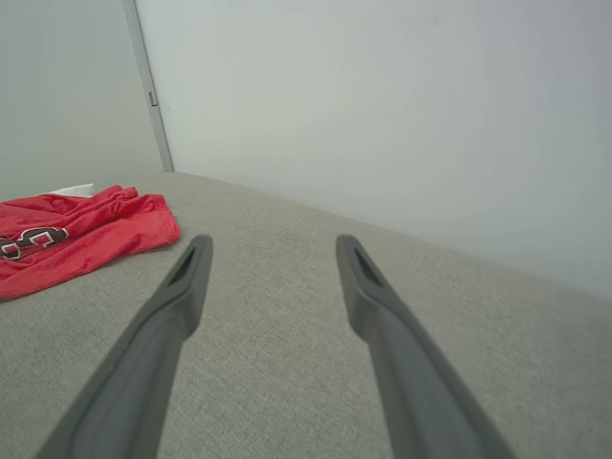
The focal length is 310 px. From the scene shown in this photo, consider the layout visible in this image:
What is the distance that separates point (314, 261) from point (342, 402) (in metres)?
0.16

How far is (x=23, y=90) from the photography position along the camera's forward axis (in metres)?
0.54

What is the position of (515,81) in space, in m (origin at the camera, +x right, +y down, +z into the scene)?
(0.269, -0.191, 0.423)

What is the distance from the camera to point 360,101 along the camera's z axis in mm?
533

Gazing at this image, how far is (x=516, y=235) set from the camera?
0.50 metres

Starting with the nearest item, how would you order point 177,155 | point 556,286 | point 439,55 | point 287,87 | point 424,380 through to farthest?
point 424,380
point 556,286
point 439,55
point 287,87
point 177,155

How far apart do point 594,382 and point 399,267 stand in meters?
0.17

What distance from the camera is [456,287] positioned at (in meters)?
0.34

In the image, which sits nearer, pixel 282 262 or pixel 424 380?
pixel 424 380

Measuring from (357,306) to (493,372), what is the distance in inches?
8.88

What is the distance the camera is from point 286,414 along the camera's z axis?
212mm

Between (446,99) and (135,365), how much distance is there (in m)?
0.52

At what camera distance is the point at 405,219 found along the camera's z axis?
22.93 inches

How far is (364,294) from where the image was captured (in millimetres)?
84

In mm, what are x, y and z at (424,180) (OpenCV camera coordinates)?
(193, -81, 536)

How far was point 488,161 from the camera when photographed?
47.8 cm

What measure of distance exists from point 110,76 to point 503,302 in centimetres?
85.4

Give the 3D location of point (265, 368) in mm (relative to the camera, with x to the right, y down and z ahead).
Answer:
(-32, 108, 240)

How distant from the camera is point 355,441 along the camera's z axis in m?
0.20

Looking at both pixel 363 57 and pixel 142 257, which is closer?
pixel 142 257

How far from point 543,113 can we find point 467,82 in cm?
10.2

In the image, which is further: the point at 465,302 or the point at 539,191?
the point at 539,191

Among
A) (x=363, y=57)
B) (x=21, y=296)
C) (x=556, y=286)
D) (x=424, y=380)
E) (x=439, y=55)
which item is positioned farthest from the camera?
(x=363, y=57)
